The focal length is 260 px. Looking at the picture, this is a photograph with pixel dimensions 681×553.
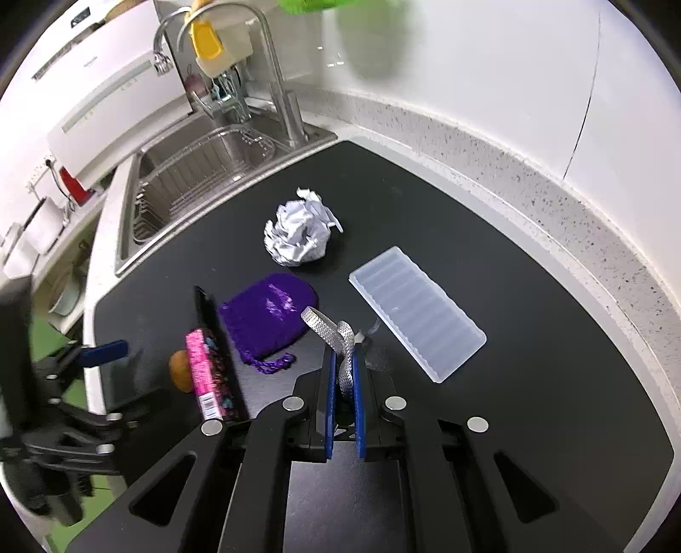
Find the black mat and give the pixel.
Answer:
(532, 383)

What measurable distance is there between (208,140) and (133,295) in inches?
17.99

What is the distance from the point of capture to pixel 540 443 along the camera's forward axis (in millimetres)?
122

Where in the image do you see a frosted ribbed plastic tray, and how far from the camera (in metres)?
[417,311], 0.183 metres

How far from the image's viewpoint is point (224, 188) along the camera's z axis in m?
0.319

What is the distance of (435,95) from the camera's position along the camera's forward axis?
0.235 m

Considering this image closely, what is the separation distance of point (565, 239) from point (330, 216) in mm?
245

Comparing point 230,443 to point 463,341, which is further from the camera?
point 463,341

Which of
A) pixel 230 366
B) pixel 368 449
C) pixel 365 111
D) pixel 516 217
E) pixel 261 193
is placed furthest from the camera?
pixel 365 111

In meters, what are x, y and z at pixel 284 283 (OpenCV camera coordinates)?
(-0.048, -0.005, 0.216)

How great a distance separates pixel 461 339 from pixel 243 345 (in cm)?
15.9

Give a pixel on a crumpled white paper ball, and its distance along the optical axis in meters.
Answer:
(300, 232), 0.199 meters

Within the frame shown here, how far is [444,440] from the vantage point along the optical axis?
0.063m

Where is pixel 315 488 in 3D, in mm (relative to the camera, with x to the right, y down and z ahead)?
(-18, 131, 135)

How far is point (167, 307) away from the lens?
0.749 ft

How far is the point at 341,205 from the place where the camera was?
0.269 metres

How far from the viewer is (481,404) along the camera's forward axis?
150 mm

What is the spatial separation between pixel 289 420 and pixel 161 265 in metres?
0.293

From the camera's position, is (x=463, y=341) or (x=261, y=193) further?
(x=261, y=193)

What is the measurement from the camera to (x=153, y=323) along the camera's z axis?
0.724 ft

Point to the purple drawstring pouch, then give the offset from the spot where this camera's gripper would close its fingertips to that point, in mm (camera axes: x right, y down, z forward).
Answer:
(268, 317), offset (-60, -14, 72)
